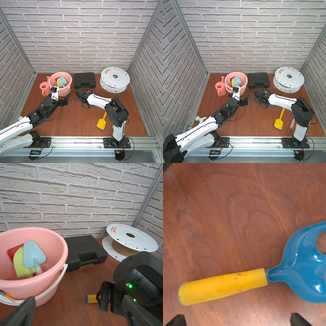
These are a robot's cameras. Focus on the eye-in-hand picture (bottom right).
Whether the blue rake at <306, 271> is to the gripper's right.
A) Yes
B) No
A
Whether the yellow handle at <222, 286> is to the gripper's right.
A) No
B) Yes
A
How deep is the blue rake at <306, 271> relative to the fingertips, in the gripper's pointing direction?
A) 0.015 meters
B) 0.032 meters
B
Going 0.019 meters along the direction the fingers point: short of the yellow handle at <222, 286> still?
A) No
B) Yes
B
